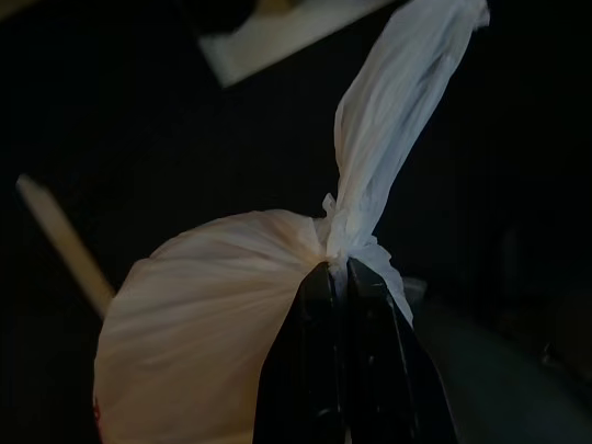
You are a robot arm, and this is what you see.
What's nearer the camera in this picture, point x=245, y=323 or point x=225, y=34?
point x=245, y=323

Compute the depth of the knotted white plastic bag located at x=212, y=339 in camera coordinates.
around 4.6 inches

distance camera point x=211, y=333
around 4.7 inches

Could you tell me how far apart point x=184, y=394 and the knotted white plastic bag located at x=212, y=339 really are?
around 0.6 inches

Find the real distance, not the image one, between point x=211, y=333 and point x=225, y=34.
around 22.8 inches

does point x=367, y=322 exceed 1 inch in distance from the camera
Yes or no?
yes

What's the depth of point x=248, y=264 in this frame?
around 4.9 inches

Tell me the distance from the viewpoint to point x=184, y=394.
around 4.5 inches

